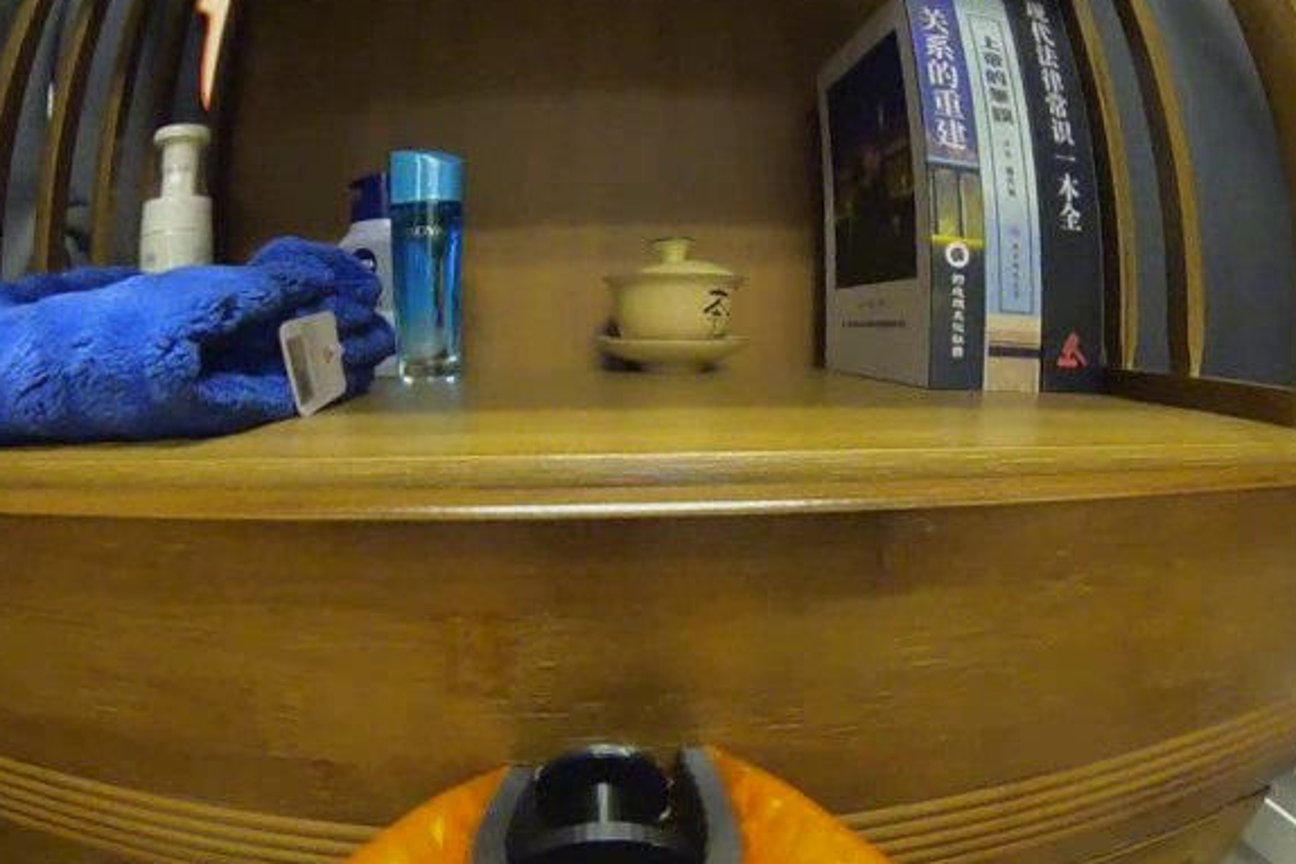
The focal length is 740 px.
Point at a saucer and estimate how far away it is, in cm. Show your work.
Location: (662, 355)
Edge pixels: (603, 351), (734, 351)
Size in the image = 734 - 603 = 131 px
Real size ≈ 7.8 cm
Depth = focal length * real size / size in the image = 740 * 7.8 / 131 = 44.1 cm
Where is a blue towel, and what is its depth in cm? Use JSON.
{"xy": [100, 355], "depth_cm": 16.0}
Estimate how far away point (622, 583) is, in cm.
16.1
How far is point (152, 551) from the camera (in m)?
0.152
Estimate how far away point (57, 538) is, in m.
0.151
